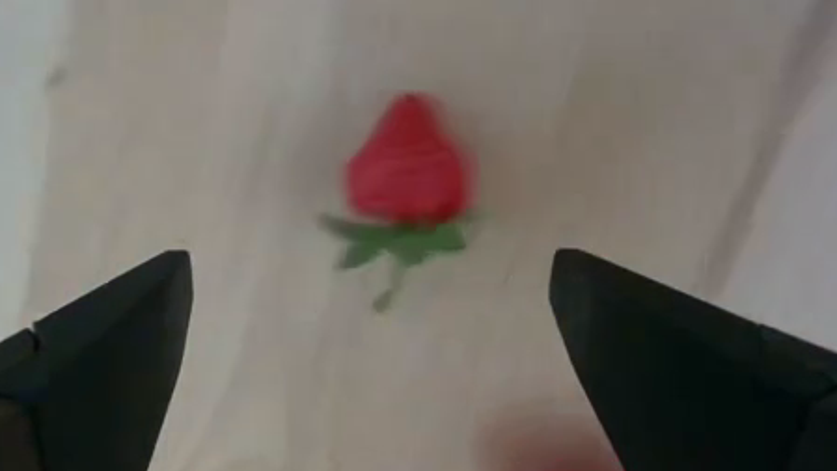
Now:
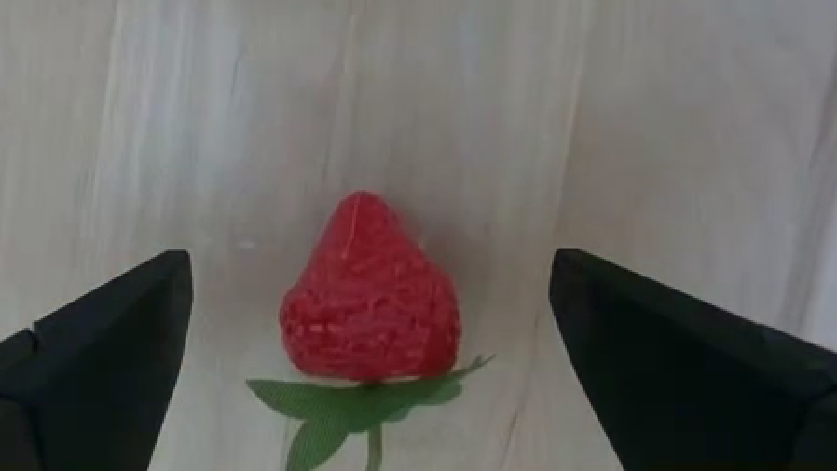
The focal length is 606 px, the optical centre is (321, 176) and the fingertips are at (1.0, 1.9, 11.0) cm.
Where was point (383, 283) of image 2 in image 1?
[415, 157]
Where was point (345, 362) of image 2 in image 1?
[384, 206]
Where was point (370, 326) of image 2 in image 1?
[403, 185]
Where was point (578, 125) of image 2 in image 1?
[581, 59]
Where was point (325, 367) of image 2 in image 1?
[369, 208]
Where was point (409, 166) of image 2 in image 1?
[447, 80]
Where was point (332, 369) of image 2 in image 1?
[374, 210]
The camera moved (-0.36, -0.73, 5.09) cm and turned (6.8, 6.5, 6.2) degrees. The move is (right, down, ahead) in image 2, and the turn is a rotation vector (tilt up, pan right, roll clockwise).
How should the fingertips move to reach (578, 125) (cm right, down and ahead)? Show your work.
Match in image 1: (581, 59)
Lens distortion: small
With the camera's turn undone = (581, 59) rotated by (-6.8, -6.5, -6.2) degrees = (490, 113)
Shift in x = 490 − 578 = -88 px
Pixels from centre = 490 − 321 = 169 px
Depth = (focal length × move right − pixels from centre × move ahead) / shift = (606 × (-0.36) − 169 × 5.09) / (-88) = (-218.16 − 860.21) / (-88) = -1078.37 / (-88) = 12.3 cm
Right of the camera = (x − centre x) × depth / focal length = (578 − 321) × 12.3 / 606 = 5.2 cm
Down from the camera = (y − centre y) × depth / focal length = (125 − 176) × 12.3 / 606 = -1.0 cm
From the fingertips = (right, down, depth) − fingertips = (5.2, -1.0, 12.3) − (1.0, 1.9, 11.0) = (4.2, -2.9, 1.3) cm
Between the fingers? no
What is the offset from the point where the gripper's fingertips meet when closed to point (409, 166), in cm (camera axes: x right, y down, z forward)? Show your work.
Match in image 1: (447, 80)
Lens distortion: small
With the camera's turn undone = (447, 80) rotated by (-6.8, -6.5, -6.2) degrees = (369, 145)
Shift in x = 369 − 409 = -40 px
Pixels from centre = 369 − 321 = 48 px
Depth = (focal length × move right − pixels from centre × move ahead) / shift = (606 × (-0.36) − 48 × 5.09) / (-40) = (-218.16 − 244.32) / (-40) = -462.48 / (-40) = 11.6 cm
Right of the camera = (x − centre x) × depth / focal length = (409 − 321) × 11.6 / 606 = 1.7 cm
Down from the camera = (y − centre y) × depth / focal length = (166 − 176) × 11.6 / 606 = -0.2 cm
From the fingertips = (right, down, depth) − fingertips = (1.7, -0.2, 11.6) − (1.0, 1.9, 11.0) = (0.7, -2.1, 0.6) cm
Between the fingers? maybe
